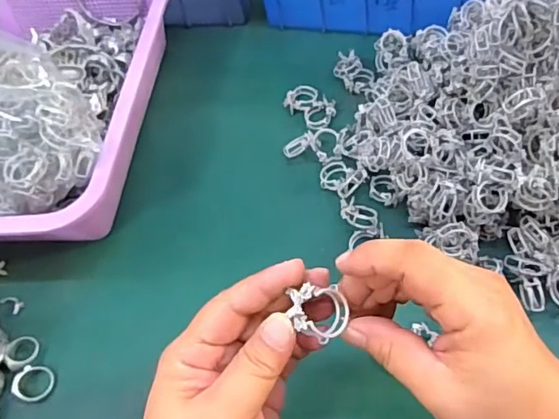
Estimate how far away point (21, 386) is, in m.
0.357
